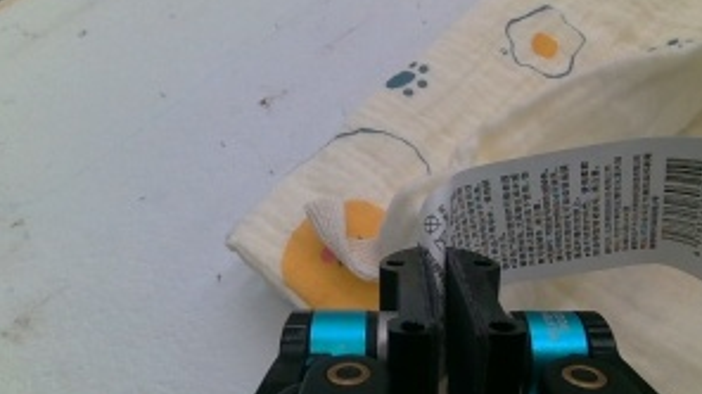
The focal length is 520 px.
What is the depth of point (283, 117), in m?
0.22
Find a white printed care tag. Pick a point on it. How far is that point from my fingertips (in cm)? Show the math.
Where the fingertips would meet: at (428, 302), depth ~ 11.4 cm
White printed care tag: at (636, 202), depth ~ 12.3 cm
Ahead = object depth - fingertip depth = 12.3 - 11.4 = 0.9 cm
Right of the fingertips ~ 5.1 cm
Down from the fingertips ~ -2.3 cm
Straight-line distance = sqrt(ahead**2 + right**2 + down**2) = sqrt(0.9**2 + 5.1**2 + (-2.3)**2) = 5.7 cm
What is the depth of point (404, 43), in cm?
22.7
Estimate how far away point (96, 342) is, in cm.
17.2
